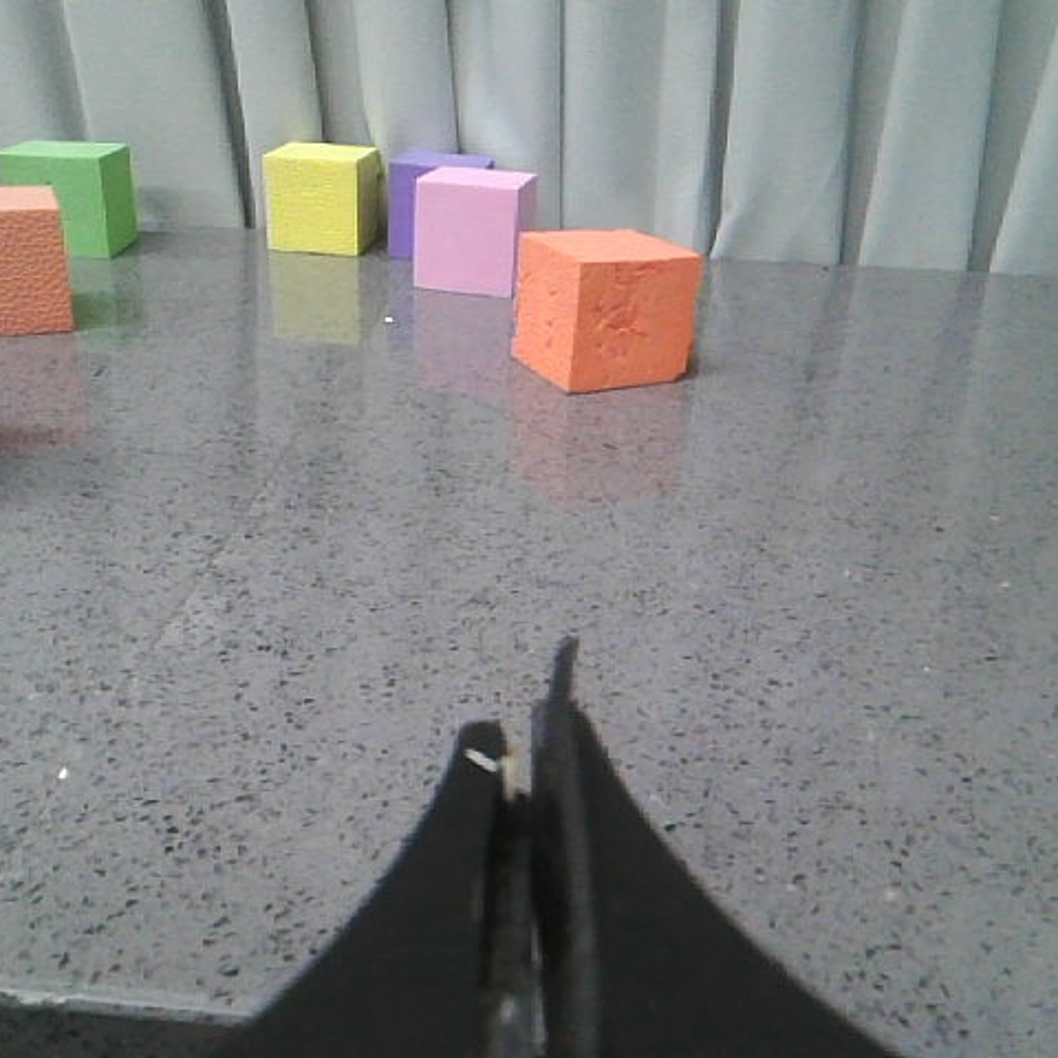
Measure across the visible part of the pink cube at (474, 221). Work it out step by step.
Actual size: about 6.7 cm
Endpoints: (470, 292), (477, 171)
Size in the image = sqrt((477 - 470)^2 + (292 - 171)^2) = 121 px
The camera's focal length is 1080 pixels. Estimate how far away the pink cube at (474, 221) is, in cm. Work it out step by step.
Depth = focal length * actual size / size in the image = 1080 * 6.7 / 121 = 59.8 cm
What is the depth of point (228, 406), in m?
0.455
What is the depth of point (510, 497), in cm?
38.6
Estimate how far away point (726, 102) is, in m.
0.710
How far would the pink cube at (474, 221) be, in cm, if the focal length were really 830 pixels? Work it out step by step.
Depth = focal length * actual size / size in the image = 830 * 6.7 / 121 = 46.0 cm
